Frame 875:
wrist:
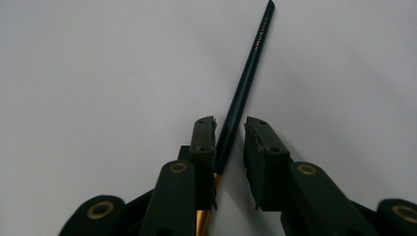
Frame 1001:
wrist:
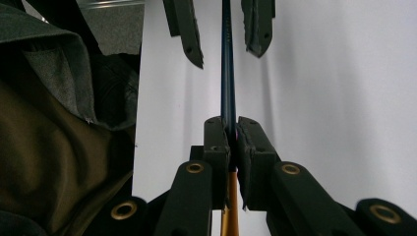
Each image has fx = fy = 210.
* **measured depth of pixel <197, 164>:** 7.0 cm
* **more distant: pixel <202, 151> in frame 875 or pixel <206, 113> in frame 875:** pixel <206, 113> in frame 875
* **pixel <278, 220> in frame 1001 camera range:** 6.5 cm
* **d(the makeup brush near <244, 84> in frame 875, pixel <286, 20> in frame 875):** 5.1 cm
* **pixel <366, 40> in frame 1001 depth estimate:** 21.9 cm
